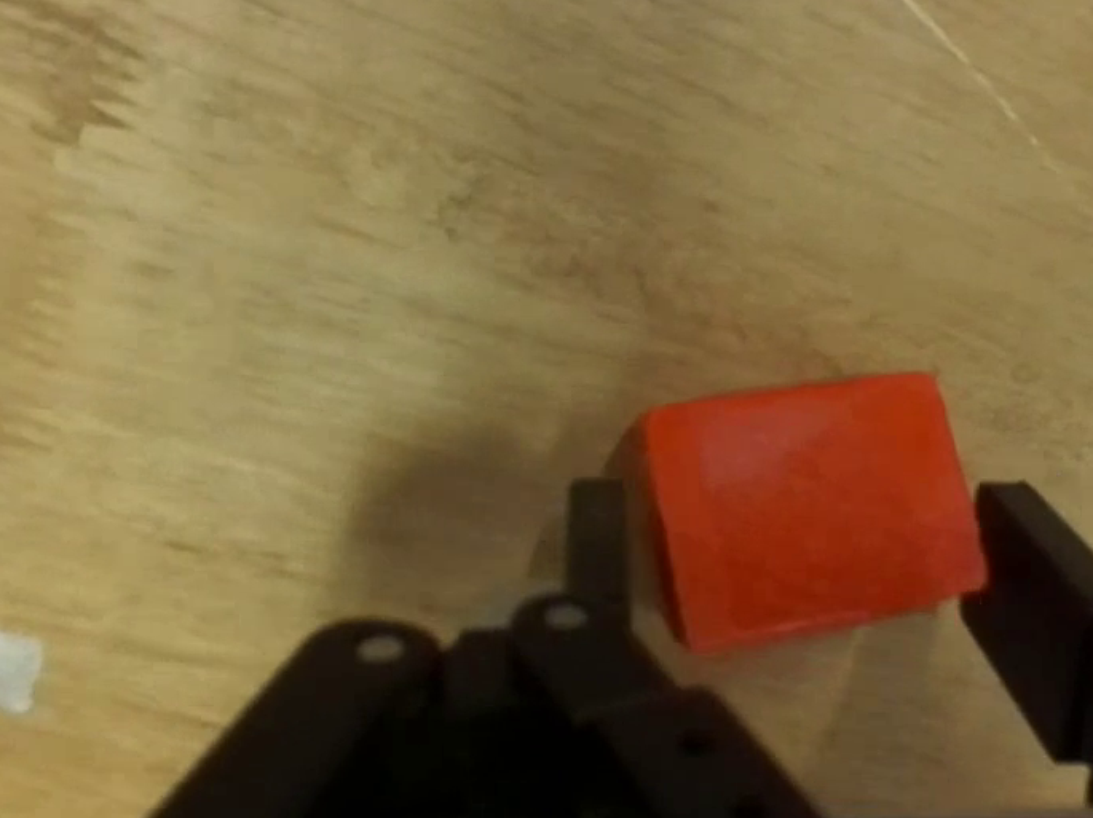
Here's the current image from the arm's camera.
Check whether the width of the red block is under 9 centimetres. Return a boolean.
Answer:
true
